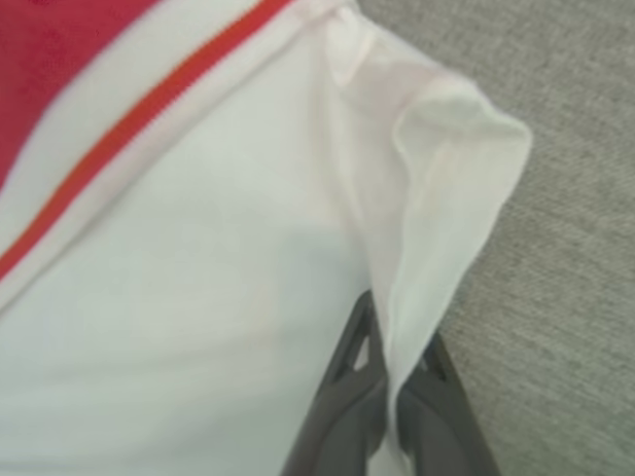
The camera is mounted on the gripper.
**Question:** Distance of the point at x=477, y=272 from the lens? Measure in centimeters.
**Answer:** 9.6

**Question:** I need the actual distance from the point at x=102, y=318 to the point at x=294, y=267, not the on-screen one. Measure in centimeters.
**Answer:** 4.4

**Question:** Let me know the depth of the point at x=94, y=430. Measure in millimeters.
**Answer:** 114

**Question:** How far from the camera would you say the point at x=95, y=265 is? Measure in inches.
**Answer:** 4.5

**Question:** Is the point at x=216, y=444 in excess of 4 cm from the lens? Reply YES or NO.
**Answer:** YES

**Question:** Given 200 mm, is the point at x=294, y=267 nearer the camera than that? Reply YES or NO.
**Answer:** YES

